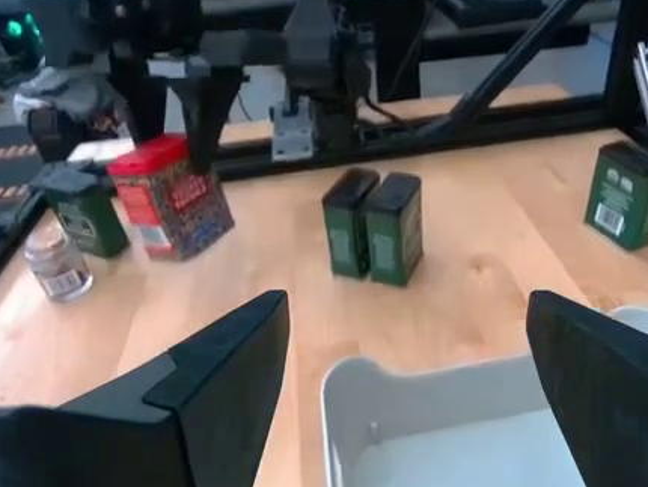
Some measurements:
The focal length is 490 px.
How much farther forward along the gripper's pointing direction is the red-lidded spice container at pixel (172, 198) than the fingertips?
23.2 cm
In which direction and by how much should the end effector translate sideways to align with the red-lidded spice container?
Left 14.4 cm
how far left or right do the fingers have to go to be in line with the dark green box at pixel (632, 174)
Right 21.2 cm
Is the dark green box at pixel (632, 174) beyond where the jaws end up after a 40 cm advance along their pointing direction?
No
